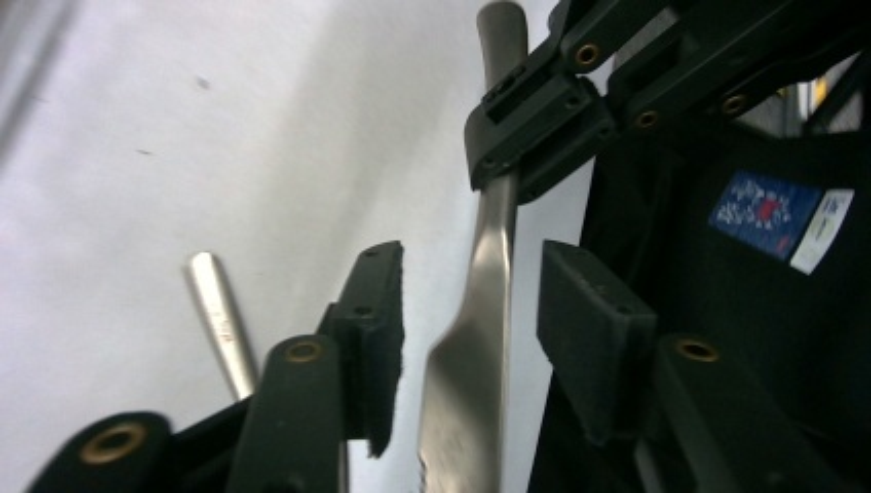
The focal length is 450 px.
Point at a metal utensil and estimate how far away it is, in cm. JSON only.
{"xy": [212, 292], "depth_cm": 17.8}
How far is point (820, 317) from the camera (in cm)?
21.7
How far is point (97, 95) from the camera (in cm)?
18.3
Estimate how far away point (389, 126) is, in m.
0.21
